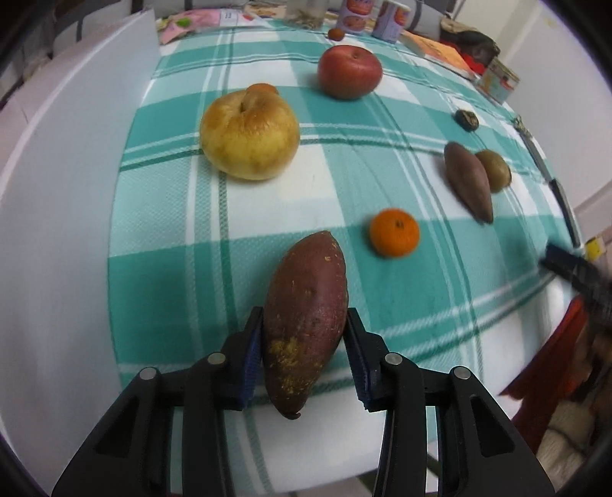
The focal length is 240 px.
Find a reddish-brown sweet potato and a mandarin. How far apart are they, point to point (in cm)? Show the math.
Reddish-brown sweet potato: pixel (306, 306), depth ≈ 9.0 cm
Mandarin: pixel (394, 231), depth ≈ 13.5 cm
Gap across the image ≈ 6.3 cm
Depth gap = 13.5 − 9.0 = 4.5 cm
Distance = √(gap across the image² + depth gap²) = √(6.3² + 4.5²) = 7.7 cm
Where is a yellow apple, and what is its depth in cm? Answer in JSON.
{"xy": [249, 134], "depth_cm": 11.8}
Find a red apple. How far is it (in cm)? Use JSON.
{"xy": [350, 71], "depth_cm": 17.4}
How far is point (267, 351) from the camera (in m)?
0.093
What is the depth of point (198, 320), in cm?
12.1
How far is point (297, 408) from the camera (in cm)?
8.3
